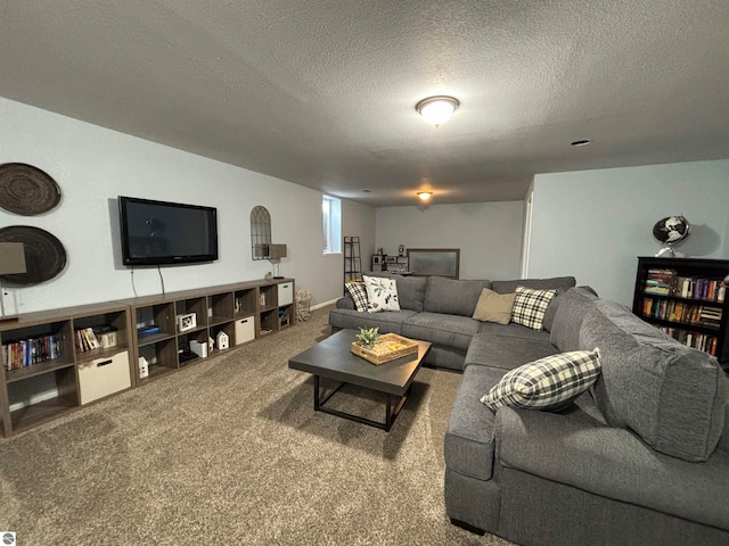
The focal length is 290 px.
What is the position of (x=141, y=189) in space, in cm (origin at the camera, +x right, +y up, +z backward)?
(-220, 83, -288)

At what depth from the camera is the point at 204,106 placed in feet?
6.91

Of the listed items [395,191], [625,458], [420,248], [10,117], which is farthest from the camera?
[420,248]

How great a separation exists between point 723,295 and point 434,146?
3356 millimetres

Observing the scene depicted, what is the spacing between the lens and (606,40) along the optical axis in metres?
1.40

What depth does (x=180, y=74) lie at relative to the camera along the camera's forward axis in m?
1.71

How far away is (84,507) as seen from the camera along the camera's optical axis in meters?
1.39

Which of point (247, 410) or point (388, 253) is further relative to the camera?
point (388, 253)

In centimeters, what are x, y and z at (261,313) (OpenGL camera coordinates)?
(-142, -56, -403)

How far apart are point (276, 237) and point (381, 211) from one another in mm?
3968

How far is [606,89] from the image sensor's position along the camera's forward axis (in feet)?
5.97

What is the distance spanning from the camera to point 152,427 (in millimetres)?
1998

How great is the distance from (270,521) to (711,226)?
520 centimetres

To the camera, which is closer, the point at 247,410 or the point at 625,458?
the point at 625,458

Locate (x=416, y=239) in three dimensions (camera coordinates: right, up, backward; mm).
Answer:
(1365, 885, -7680)

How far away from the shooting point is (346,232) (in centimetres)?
654

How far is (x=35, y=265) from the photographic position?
2.21 m

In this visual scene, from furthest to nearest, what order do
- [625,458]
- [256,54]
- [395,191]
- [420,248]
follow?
1. [420,248]
2. [395,191]
3. [256,54]
4. [625,458]

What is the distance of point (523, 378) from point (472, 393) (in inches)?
17.3

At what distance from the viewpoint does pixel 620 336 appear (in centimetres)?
130

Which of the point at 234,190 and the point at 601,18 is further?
the point at 234,190

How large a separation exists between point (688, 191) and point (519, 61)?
11.5 feet

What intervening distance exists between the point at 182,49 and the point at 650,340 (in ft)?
8.32
